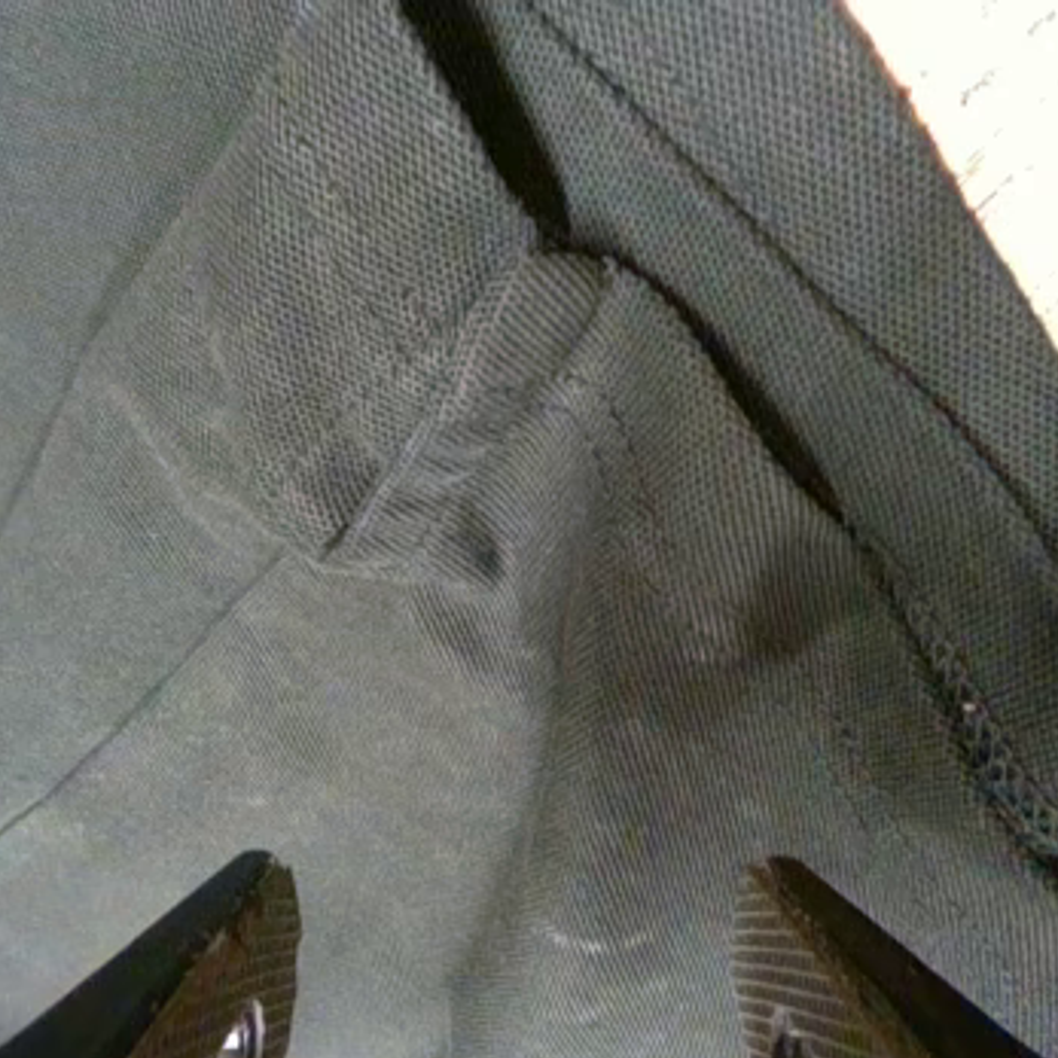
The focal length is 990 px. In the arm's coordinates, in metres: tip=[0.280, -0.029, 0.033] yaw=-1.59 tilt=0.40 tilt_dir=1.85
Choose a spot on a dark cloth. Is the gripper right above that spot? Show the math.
Dark cloth: pixel (327, 431)
Spot straight below the gripper: (630, 668)
Error right in the image ≈ -0.041 m
Error up in the image ≈ 0.027 m
Image right, in the arm's axes = (cos(yaw), sin(yaw)) = (cos(-1.59), sin(-1.59)) = (-0.019, -1.000)
Image up, in the arm's axes = (-sin(yaw), cos(yaw)) = (1.000, -0.019)
Move = error right × image right + error up × image up = -0.041 × (-0.019, -1.000) + 0.027 × (1.000, -0.019) = (0.028, 0.040) m
Goal = tip + move = (0.280, -0.029) + (0.028, 0.040) = (0.308, 0.011) m
Length of the move = √(0.028² + 0.040²) = 0.049 m
Lined up (within 0.02 m)? 0.049 ≥ 0.02, so no
